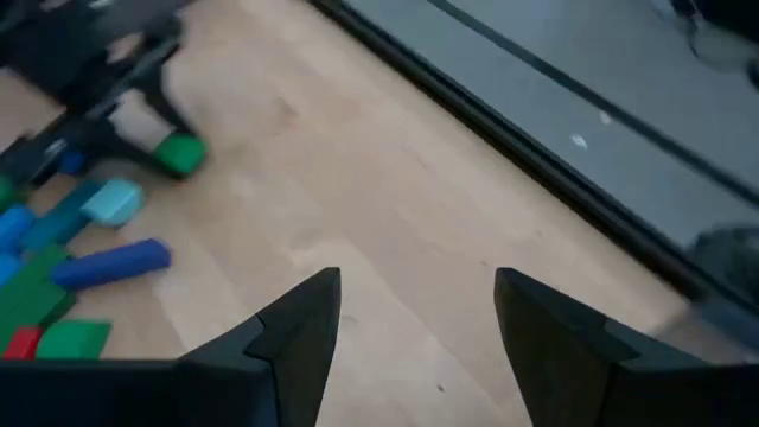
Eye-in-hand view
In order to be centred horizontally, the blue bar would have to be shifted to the right.
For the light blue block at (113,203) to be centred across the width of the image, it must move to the right.
